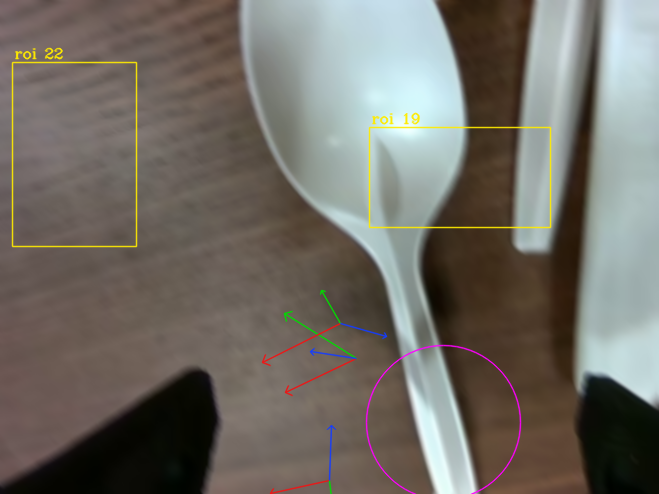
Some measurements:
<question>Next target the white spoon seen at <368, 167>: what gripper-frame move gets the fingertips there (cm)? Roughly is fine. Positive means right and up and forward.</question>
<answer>[-1, 4, 2]</answer>
